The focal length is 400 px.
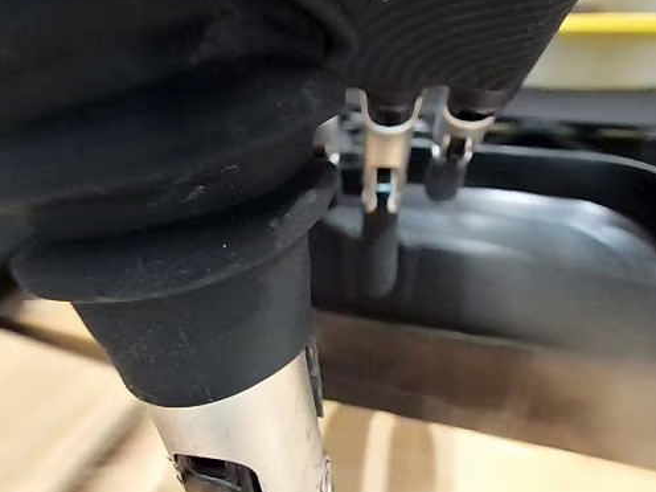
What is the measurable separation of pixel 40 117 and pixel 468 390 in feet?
0.528

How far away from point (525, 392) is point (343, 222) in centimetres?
9.6

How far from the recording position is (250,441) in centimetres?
7.7

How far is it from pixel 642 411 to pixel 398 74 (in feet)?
0.519

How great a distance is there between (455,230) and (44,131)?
0.149 meters

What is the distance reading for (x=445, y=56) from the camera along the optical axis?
0.231ft

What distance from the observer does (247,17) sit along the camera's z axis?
0.045 meters

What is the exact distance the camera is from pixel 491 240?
163 mm

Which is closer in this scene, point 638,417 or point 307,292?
point 307,292

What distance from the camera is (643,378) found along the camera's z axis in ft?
0.484

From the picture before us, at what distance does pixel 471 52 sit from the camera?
7.0 centimetres

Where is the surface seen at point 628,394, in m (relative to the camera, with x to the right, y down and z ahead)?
(0.112, 0.055, 0.149)

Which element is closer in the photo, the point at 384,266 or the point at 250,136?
the point at 250,136

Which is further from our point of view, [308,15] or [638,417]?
[638,417]

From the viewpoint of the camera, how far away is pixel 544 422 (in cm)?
15.4

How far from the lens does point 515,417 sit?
6.14 inches

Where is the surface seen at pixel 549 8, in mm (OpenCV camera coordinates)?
(35, -38, 63)

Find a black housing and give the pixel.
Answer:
(574, 266)
